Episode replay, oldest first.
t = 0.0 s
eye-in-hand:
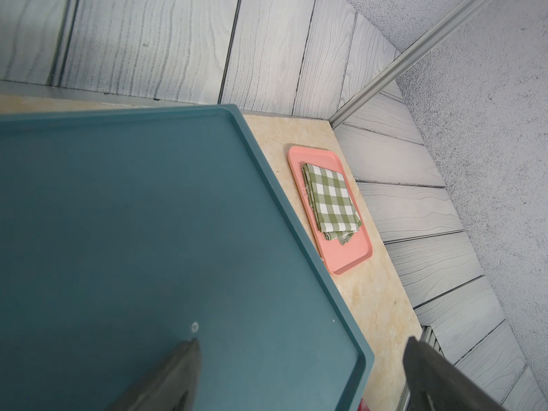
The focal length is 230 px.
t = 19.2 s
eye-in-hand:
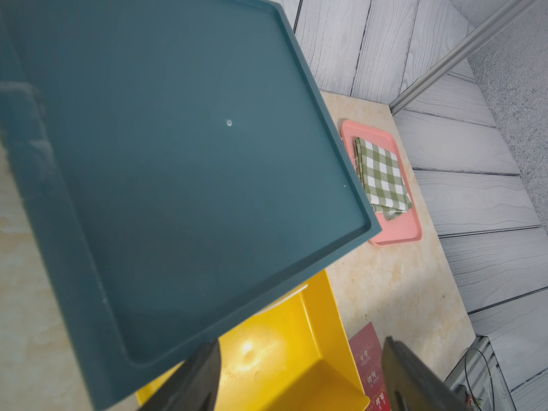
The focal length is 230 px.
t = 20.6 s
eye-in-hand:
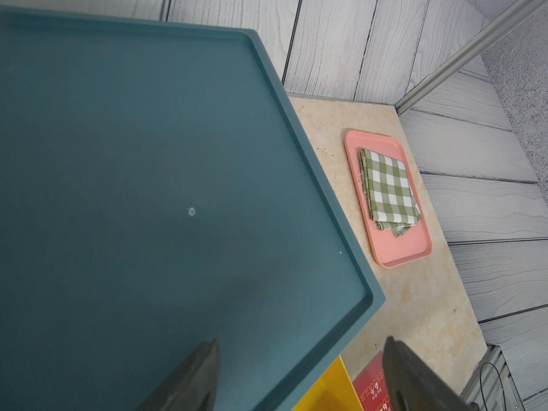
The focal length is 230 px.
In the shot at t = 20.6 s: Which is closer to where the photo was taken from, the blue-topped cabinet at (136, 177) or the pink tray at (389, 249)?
Should be the blue-topped cabinet.
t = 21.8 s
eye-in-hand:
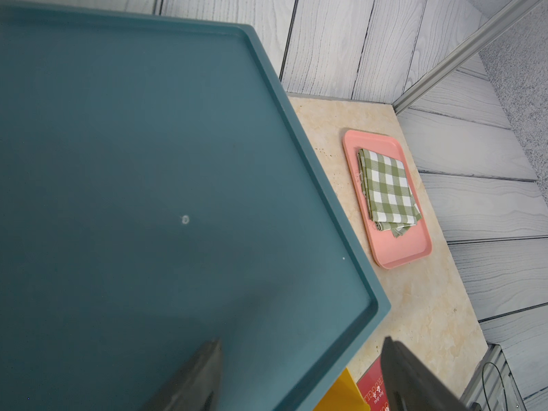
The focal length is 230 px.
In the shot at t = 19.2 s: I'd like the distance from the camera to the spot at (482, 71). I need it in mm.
The camera is 570 mm from the spot at (482, 71).
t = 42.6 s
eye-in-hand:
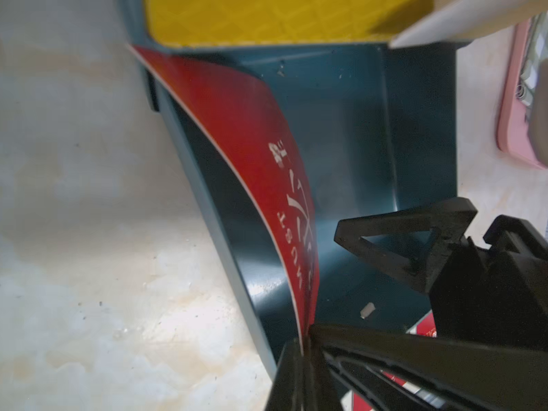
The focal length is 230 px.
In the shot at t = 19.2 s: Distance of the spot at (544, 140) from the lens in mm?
About 482 mm from the camera.
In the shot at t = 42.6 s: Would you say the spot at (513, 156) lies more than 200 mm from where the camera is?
yes
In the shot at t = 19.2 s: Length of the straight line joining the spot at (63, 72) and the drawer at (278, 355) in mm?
Estimated: 303 mm.
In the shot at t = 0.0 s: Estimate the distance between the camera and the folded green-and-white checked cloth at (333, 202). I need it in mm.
The camera is 569 mm from the folded green-and-white checked cloth at (333, 202).
